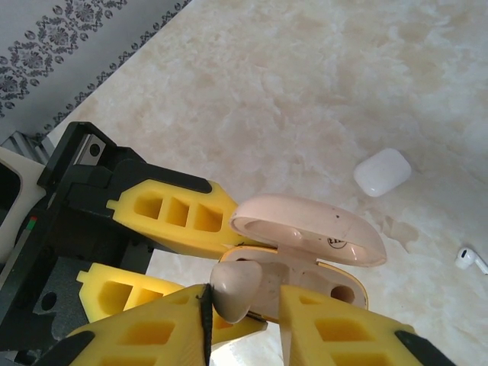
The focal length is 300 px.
Q1. If the next step is grabbing the loose white earbud seen at [471, 259], which way, right or left in the camera image, should the gripper head?
A1. Right

Q2. Suppose the small closed white case seen at [383, 171] gets flicked horizontally so it crosses the whole picture before leaving. Does it go right or left?
A2. Left

Q3. If someone wants the gripper to touch the loose white earbud seen at [471, 259], which way, right or left, should they move it in the camera's view?
A3. Right

